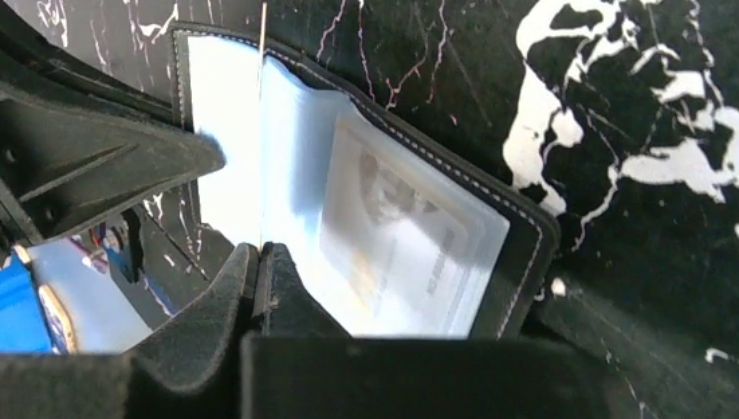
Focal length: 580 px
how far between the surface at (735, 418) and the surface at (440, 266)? 7.1 centimetres.
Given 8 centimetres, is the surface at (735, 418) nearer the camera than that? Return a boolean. False
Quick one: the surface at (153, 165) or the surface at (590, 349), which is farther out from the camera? The surface at (153, 165).
